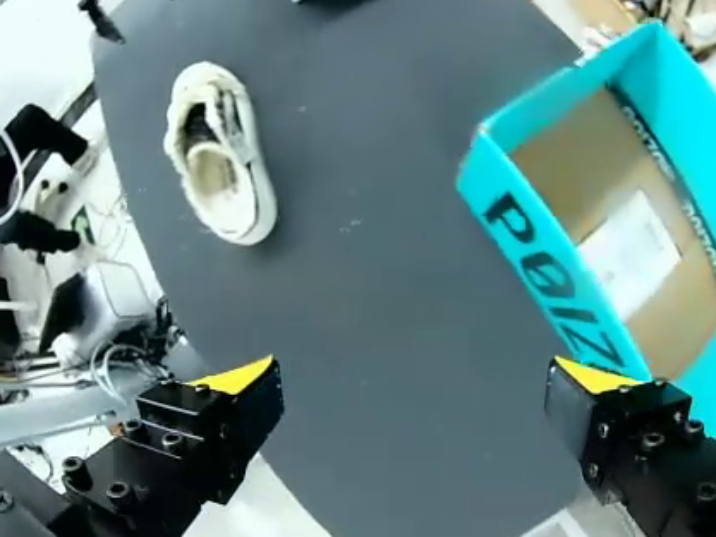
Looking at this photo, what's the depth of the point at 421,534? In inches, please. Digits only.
14.7
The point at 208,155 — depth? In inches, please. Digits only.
14.7
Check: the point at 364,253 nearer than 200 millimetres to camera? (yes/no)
no
